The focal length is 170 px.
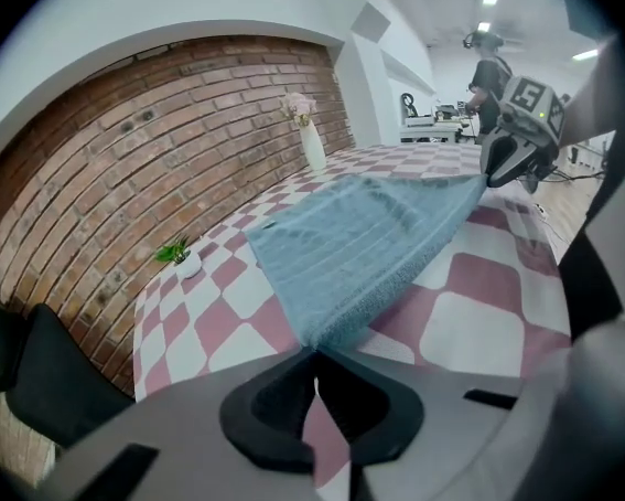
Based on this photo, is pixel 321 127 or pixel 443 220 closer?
pixel 443 220

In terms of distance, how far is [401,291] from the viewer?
6.10 inches

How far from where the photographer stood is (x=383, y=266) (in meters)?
0.171

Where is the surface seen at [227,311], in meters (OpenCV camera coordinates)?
(-0.121, 0.086, 0.212)

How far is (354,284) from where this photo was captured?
0.546 ft

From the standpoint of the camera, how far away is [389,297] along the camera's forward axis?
0.151m

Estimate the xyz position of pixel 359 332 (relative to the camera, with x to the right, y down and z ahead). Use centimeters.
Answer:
(4.4, 7.5, 13.9)

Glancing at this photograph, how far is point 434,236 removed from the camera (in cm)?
18.0

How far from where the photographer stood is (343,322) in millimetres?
134

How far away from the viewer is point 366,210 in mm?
270

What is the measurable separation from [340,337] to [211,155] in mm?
667

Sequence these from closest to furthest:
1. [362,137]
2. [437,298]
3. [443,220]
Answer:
[437,298] → [443,220] → [362,137]

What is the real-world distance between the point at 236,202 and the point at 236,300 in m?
0.496

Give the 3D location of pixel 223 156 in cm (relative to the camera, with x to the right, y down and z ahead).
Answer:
(-32.2, -34.8, 52.4)

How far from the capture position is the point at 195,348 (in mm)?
176

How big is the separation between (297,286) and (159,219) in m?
0.542

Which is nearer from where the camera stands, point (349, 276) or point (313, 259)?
point (349, 276)

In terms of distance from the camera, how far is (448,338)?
10.5 cm

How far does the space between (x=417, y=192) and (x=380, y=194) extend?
0.071 meters

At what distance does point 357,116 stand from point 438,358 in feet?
4.215

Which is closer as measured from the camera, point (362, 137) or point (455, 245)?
point (455, 245)

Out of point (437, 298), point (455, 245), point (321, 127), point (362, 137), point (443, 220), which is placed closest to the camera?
point (437, 298)

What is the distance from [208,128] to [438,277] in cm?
73.9
